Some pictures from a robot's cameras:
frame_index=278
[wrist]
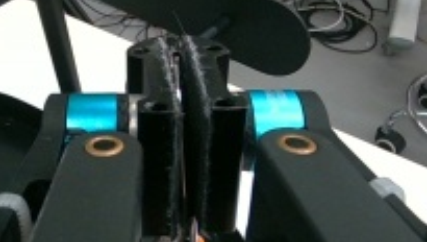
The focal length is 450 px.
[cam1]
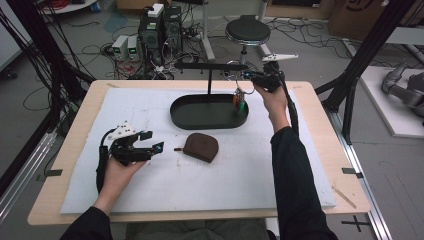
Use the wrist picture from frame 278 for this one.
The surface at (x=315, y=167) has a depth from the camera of 2.9 inches.
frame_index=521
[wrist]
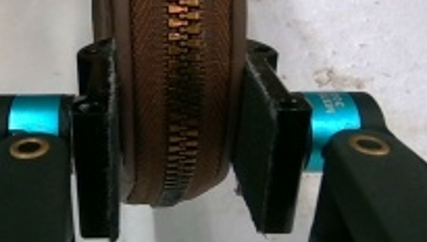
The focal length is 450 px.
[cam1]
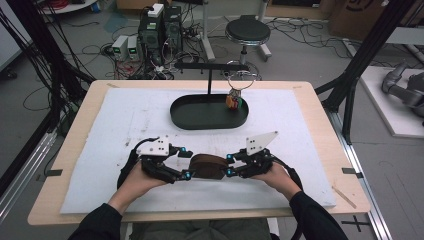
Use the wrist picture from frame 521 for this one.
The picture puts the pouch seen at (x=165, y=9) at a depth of 3.6 inches.
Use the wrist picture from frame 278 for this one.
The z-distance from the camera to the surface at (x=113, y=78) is 15.3 inches.
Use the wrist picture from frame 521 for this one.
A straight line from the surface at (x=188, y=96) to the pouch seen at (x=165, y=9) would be 0.8 inches long.
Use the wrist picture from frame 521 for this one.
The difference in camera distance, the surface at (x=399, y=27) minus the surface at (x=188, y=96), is 5.7 inches.
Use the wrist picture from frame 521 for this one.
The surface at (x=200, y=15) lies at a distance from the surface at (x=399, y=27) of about 7.0 inches.
